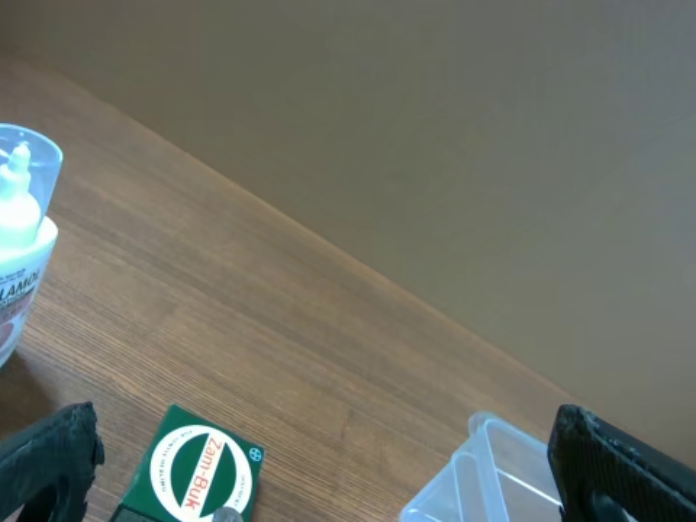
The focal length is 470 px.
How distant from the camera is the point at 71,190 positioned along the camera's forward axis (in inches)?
15.69

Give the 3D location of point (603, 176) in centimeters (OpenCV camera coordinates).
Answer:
(30.0, -10.0, 56.4)

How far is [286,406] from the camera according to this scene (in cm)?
34.5

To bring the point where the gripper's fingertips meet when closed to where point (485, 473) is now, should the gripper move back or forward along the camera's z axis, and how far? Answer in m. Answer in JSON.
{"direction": "forward", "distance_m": 0.161}

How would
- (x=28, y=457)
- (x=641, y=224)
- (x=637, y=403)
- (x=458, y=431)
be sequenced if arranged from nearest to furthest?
(x=28, y=457)
(x=458, y=431)
(x=641, y=224)
(x=637, y=403)

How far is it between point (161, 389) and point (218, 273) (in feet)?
0.503

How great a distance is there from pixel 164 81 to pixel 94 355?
1.311 ft

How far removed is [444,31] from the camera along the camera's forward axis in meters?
0.513

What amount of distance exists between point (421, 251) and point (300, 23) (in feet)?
1.019

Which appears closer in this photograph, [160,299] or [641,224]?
[160,299]

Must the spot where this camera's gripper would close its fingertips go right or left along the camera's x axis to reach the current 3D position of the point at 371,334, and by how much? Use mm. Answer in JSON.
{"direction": "right", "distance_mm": 30}

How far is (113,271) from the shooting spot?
0.352 metres

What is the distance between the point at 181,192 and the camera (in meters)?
0.510

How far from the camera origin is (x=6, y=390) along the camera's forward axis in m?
0.235

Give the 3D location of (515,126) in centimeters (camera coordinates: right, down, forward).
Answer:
(19.2, -15.4, 54.9)

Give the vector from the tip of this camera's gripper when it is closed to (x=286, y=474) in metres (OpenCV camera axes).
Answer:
(-0.034, 0.102, 0.202)

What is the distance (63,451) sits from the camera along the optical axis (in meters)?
0.080

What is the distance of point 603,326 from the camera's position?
647 millimetres

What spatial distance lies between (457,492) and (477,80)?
430mm

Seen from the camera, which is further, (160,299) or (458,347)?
(458,347)

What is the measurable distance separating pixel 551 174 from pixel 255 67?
37.2cm

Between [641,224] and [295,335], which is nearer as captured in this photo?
[295,335]

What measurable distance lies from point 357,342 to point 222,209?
21.6 centimetres

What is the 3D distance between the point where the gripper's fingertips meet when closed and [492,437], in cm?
23.5

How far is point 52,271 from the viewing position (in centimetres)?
31.7

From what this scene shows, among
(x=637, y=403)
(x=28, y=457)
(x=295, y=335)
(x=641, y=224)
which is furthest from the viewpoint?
(x=637, y=403)

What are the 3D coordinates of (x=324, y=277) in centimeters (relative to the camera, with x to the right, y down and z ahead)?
(-2.8, 1.9, 54.0)
